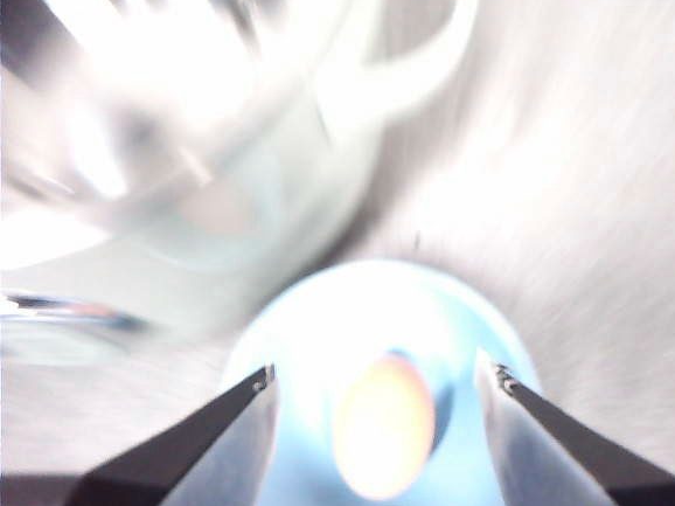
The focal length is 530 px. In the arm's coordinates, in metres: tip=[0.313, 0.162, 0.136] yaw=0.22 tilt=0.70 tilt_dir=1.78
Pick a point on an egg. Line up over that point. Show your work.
Egg: at (385, 427)
Where the gripper would land: (379, 405)
Gap right in the image ≈ 0.003 m
Gap up in the image ≈ -0.009 m
Image right, in the arm's axes = (cos(yaw), sin(yaw)) = (cos(0.22), sin(0.22)) = (0.976, 0.218)
Image up, in the arm's axes = (-sin(yaw), cos(yaw)) = (-0.218, 0.976)
Move = gap right * image right + gap up * image up = 0.003 * (0.976, 0.218) + (-0.009) * (-0.218, 0.976) = (0.005, -0.008) m
Goal = tip + move = (0.313, 0.162) + (0.005, -0.008) = (0.318, 0.154) m
Length of the move = sqrt(0.005^2 + (-0.008)^2) = 0.009 m
Lined up before the move (within 0.02 m)? 0.009 < 0.02, so yes
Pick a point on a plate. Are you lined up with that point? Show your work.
Plate: at (292, 335)
Where the gripper would land: (379, 405)
Gap right in the image ≈ -0.037 m
Gap up in the image ≈ 0.028 m
Image right, in the arm's axes = (cos(yaw), sin(yaw)) = (cos(0.22), sin(0.22)) = (0.976, 0.218)
Image up, in the arm's axes = (-sin(yaw), cos(yaw)) = (-0.218, 0.976)
Move = gap right * image right + gap up * image up = -0.037 * (0.976, 0.218) + 0.028 * (-0.218, 0.976) = (-0.042, 0.019) m
Goal = tip + move = (0.313, 0.162) + (-0.042, 0.019) = (0.271, 0.181) m
Length of the move = sqrt((-0.042)^2 + 0.019^2) = 0.046 m
Lined up (within 0.02 m)? 0.046 >= 0.02, so no
